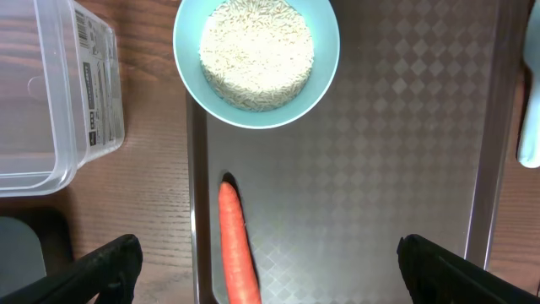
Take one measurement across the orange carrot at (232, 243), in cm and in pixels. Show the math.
Physical span ≈ 2.5 cm
Edge pixels: (221, 246), (248, 241)
Apparent span = √((248 - 221)² + (246 - 241)²) = 27 px
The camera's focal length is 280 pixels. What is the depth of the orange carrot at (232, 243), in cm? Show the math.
Depth = focal length × physical span / apparent span = 280 × 2.5 / 27 = 25.9 cm
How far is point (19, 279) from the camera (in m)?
0.22
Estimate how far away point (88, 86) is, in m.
0.18
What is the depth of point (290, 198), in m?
0.27
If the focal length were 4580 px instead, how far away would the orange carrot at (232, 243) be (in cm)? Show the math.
Depth = focal length × physical span / apparent span = 4580 × 2.5 / 27 = 424.1 cm
